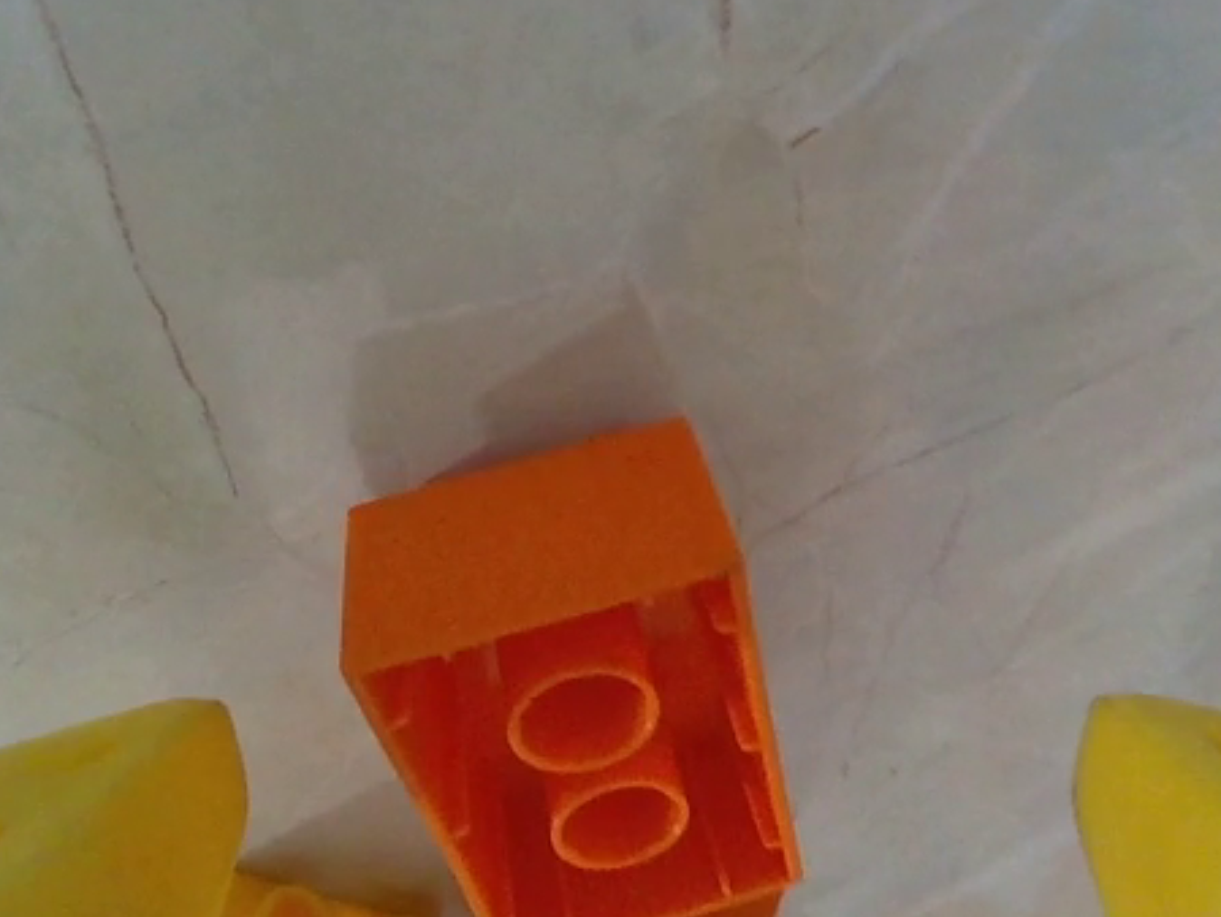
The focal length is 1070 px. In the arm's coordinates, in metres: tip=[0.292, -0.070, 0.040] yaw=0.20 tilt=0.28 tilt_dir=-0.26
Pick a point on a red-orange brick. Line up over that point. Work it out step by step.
Red-orange brick: pixel (544, 595)
Spot straight below the gripper: (653, 739)
Gap right in the image ≈ -0.008 m
Gap up in the image ≈ 0.018 m
Image right, in the arm's axes = (cos(yaw), sin(yaw)) = (cos(0.20), sin(0.20)) = (0.980, 0.199)
Image up, in the arm's axes = (-sin(yaw), cos(yaw)) = (-0.199, 0.980)
Move = gap right × image right + gap up × image up = -0.008 × (0.980, 0.199) + 0.018 × (-0.199, 0.980) = (-0.011, 0.016) m
New position = tip + move = (0.292, -0.070) + (-0.011, 0.016) = (0.281, -0.054) m
Length of the move = √((-0.011)² + 0.016²) = 0.019 m
Lined up to begin with (within 0.02 m)? 0.019 < 0.02, so yes
